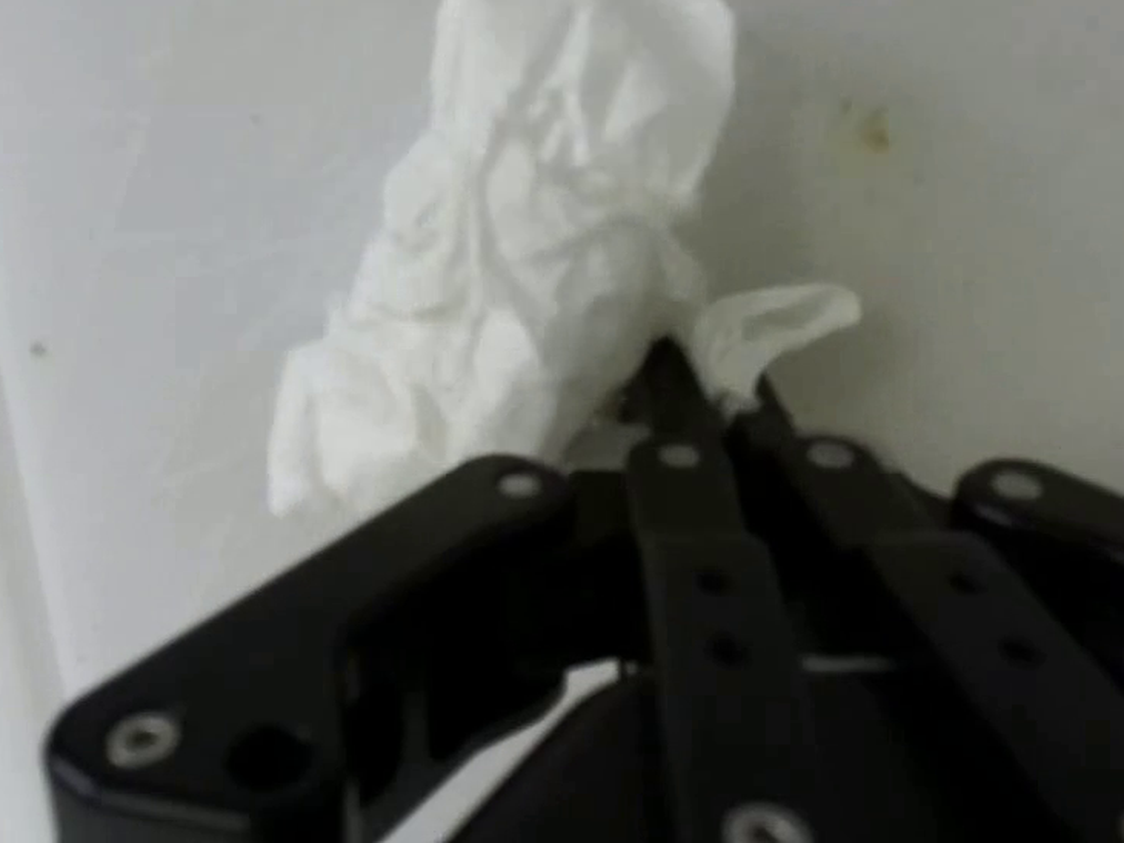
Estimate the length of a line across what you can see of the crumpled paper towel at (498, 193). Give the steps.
Physical span: about 6.2 cm
Edge pixels: (439, 5), (577, 444)
Span in the image = sqrt((577 - 439)^2 + (444 - 5)^2) = 460 px
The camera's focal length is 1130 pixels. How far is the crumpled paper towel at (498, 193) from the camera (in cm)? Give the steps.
Depth = focal length * physical span / span in the image = 1130 * 6.2 / 460 = 15.2 cm
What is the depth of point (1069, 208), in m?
0.164
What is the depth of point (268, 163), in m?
0.172
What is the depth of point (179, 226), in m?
0.178
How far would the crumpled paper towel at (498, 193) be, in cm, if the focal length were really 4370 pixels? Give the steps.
Depth = focal length * physical span / span in the image = 4370 * 6.2 / 460 = 58.9 cm
